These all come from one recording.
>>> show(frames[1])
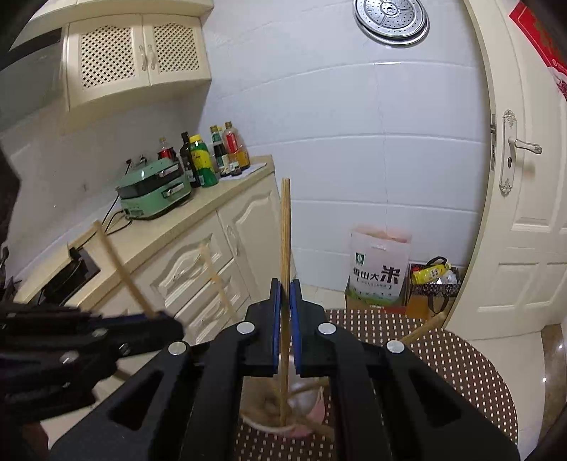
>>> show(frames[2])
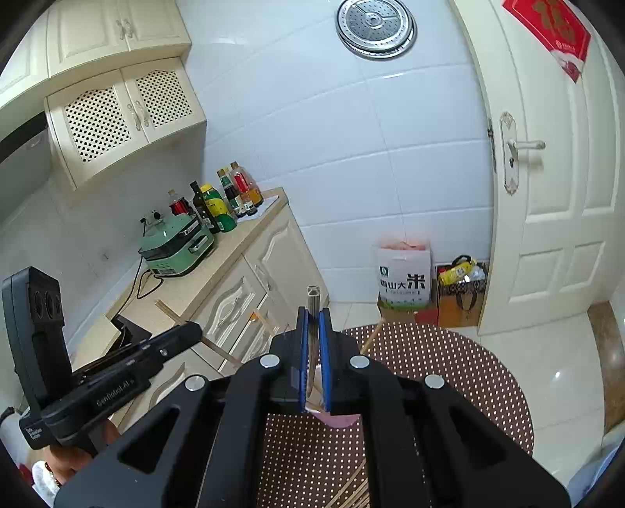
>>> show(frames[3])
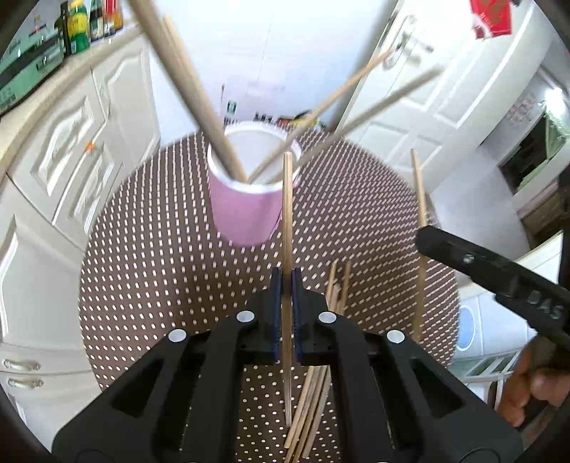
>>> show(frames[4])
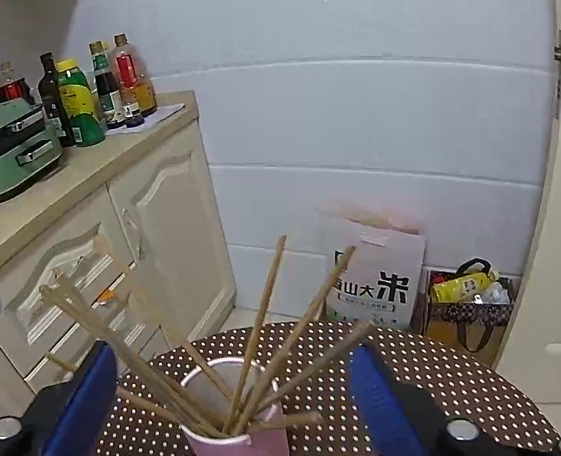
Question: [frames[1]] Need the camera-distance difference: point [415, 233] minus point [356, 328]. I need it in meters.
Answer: 0.498m

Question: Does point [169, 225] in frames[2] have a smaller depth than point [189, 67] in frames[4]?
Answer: Yes

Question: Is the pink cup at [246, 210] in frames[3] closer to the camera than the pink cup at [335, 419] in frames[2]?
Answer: Yes

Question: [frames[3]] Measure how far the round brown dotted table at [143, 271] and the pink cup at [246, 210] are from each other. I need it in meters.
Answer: 0.133m

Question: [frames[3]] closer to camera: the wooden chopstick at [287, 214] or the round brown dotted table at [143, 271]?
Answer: The wooden chopstick

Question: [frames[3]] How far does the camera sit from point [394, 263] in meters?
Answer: 0.272m

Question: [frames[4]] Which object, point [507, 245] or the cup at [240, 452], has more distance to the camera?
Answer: Point [507, 245]

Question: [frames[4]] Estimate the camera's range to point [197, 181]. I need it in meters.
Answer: 1.106m

